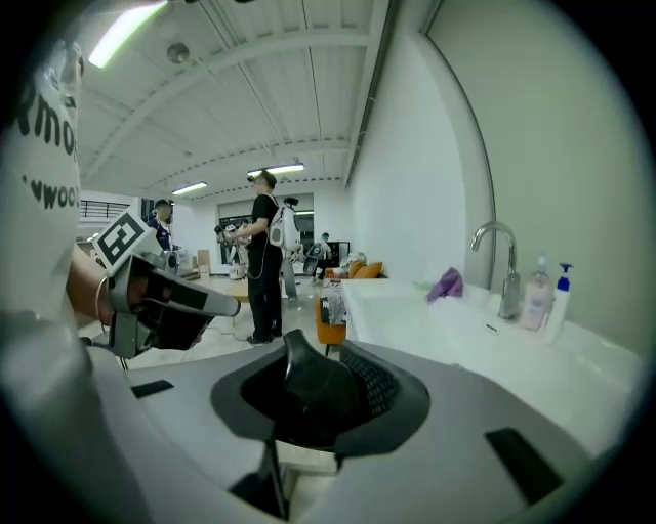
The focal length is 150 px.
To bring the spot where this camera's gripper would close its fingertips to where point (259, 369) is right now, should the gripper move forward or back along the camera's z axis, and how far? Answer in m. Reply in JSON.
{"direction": "back", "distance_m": 0.047}

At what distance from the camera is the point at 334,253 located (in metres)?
4.166

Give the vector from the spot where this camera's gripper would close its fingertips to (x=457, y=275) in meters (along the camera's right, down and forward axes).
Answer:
(0.538, -0.009, 0.398)

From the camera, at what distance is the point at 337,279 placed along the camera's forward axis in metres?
2.323

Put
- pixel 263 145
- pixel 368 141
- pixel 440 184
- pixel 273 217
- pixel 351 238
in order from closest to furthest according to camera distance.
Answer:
1. pixel 440 184
2. pixel 273 217
3. pixel 368 141
4. pixel 263 145
5. pixel 351 238

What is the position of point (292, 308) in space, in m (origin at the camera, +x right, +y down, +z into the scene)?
(-0.494, 0.681, 2.318)

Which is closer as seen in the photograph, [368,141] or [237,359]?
[237,359]

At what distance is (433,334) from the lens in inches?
13.25

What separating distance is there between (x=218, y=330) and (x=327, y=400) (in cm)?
213.9

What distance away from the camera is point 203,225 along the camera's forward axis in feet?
13.990

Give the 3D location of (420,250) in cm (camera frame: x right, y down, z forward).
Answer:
(59.8, -9.0, 86.9)

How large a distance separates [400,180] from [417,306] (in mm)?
1027

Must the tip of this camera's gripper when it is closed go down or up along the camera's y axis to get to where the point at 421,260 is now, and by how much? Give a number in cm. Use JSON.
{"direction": "up", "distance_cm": 7.9}

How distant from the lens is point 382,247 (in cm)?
159.5

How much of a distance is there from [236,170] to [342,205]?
2872mm

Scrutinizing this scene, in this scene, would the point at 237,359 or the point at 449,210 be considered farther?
the point at 449,210

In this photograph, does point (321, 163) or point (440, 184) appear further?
point (321, 163)

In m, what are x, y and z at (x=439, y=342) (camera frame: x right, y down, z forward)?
(0.276, 0.187, 0.299)

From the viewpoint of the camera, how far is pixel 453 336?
1.008 ft

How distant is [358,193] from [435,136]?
7.902ft

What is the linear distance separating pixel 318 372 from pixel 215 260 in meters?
5.678

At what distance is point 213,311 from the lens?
0.142 metres

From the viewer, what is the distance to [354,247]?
362.7 cm

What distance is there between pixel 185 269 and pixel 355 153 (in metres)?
5.936

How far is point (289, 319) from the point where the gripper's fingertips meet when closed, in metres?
2.039

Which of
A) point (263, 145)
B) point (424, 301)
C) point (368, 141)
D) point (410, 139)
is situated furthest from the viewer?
point (263, 145)

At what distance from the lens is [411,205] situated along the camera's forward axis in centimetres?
94.7
